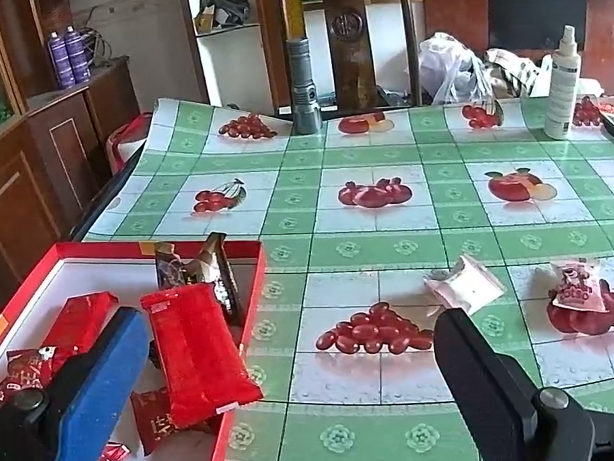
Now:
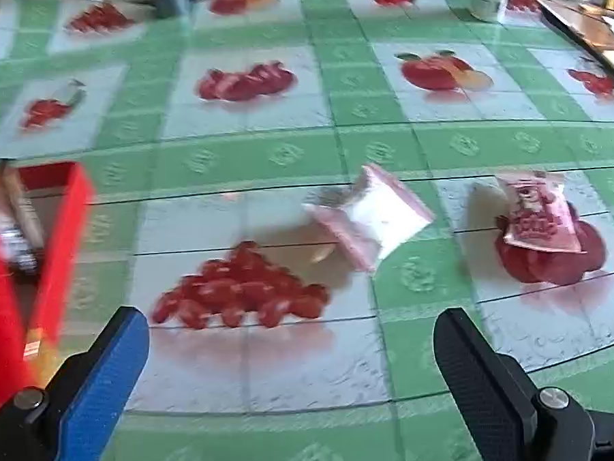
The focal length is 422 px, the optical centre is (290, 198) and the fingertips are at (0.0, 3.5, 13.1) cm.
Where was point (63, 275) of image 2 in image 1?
[253, 317]
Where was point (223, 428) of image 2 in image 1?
[363, 414]
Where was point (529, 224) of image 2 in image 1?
[569, 293]
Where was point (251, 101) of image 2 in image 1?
[380, 208]
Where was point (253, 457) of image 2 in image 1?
[381, 431]
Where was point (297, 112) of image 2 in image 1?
[413, 218]
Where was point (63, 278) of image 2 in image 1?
[253, 319]
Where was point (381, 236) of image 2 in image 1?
[471, 300]
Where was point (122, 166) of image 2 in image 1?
[288, 248]
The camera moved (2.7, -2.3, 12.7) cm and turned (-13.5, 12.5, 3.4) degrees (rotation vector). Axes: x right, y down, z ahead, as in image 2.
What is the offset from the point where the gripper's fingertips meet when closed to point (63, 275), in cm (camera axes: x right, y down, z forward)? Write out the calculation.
Match in image 1: (253, 317)
Lens distortion: too large to triangulate
Depth by eye ≈ 21.7 cm
Right of the camera ≈ -13.3 cm
Down from the camera ≈ 4.5 cm
From the fingertips = (right, down, depth) - fingertips = (-13.3, 4.5, 21.7) - (0.0, 3.5, 13.1) = (-13.3, 1.0, 8.6) cm
Is that point where the fingertips would close? no
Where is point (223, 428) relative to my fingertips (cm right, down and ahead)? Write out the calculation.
Match in image 1: (363, 414)
Lens distortion: noticeable, but triangulation still works here
Without the rotation = (363, 414) rotated by (13.5, -12.5, -3.4) degrees = (276, 296)
Parallax in y = 296 - 428 = -132 px
Pixels from centre = 296 - 198 = 98 px
Depth = (focal length * move down - pixels from centre * move ahead) / parallax = (422 * (-2.3) - 98 * 12.7) / (-132) = (-970.6 - 1244.6) / (-132) = -2215.2 / (-132) = 16.8 cm
Right of the camera ≈ -3.0 cm
Down from the camera ≈ 10.4 cm
From the fingertips = (right, down, depth) - fingertips = (-3.0, 10.4, 16.8) - (0.0, 3.5, 13.1) = (-3.0, 6.9, 3.7) cm
Is that point where the fingertips would close? no
